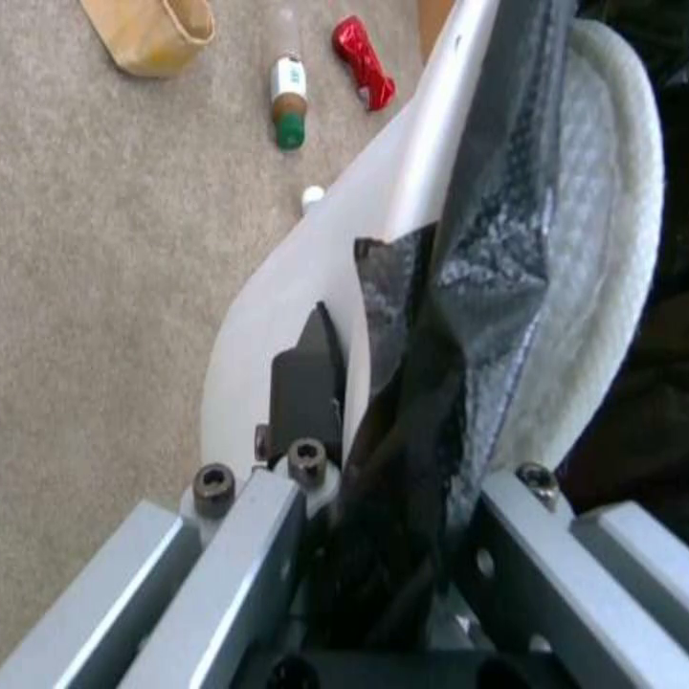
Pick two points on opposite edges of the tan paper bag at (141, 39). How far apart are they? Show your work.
Physical size ≈ 12.5 cm
Endpoints: (100, 39), (213, 39)
Size in pixels = 213 − 100 = 113 px
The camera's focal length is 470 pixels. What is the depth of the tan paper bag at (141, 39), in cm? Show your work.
Distance = focal length × physical size ÷ size in pixels = 470 × 12.5 ÷ 113 = 52.0 cm
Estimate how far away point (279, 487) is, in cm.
8.7
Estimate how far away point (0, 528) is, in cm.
35.3
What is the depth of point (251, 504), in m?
0.08
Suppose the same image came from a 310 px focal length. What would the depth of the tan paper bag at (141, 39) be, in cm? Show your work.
Distance = focal length × physical size ÷ size in pixels = 310 × 12.5 ÷ 113 = 34.3 cm
